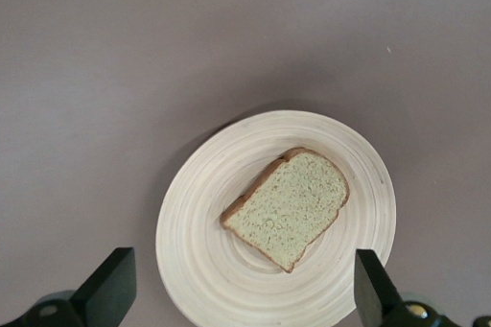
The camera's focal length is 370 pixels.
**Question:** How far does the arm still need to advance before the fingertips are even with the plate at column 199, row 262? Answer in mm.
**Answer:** 282 millimetres

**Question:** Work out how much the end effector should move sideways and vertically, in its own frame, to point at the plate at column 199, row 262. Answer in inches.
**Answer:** Left by 3 inches, down by 5 inches

